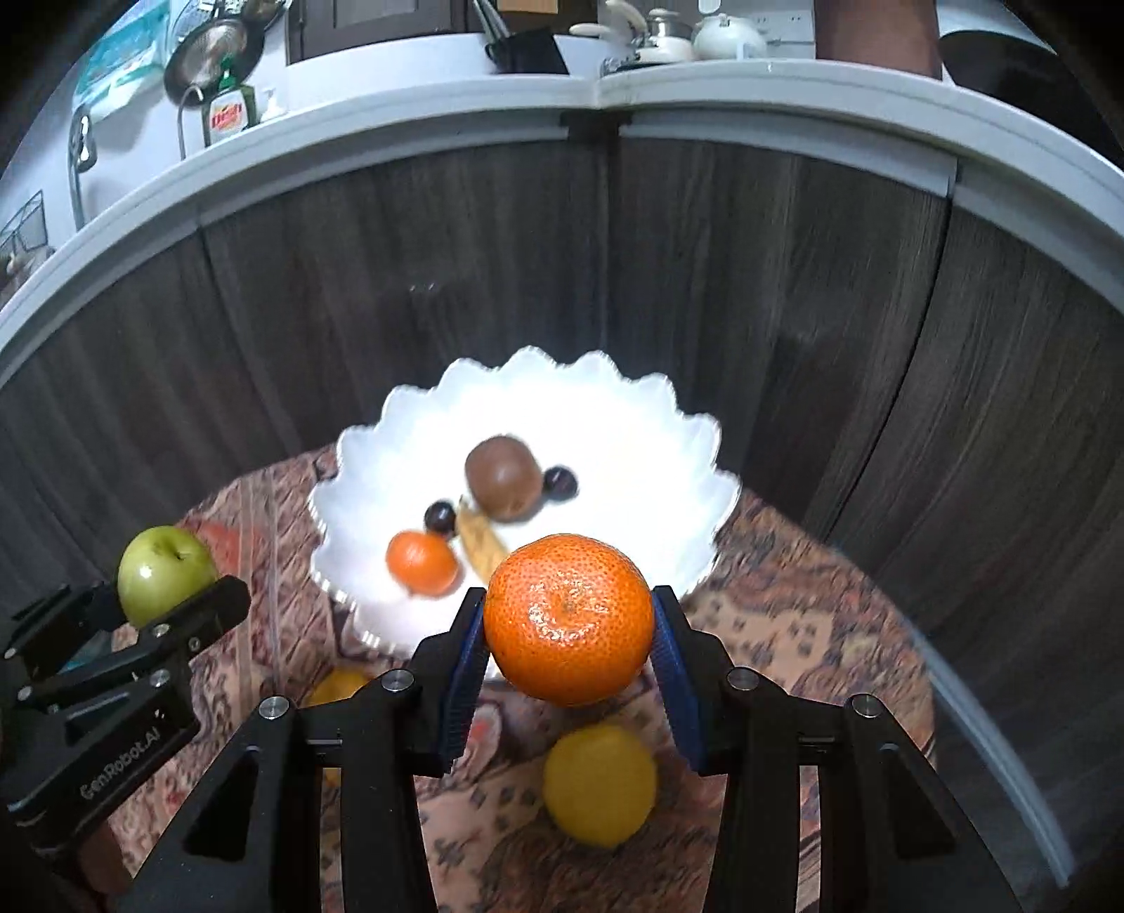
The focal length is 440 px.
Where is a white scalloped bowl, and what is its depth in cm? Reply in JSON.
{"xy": [653, 496], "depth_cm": 31.6}
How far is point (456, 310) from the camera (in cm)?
45.2
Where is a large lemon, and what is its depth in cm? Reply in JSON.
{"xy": [598, 778], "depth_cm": 15.8}
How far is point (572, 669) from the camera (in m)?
0.093
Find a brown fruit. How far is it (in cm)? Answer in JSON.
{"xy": [501, 470], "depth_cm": 29.8}
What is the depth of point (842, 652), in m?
0.229
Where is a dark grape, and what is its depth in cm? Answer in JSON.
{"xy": [560, 483], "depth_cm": 32.0}
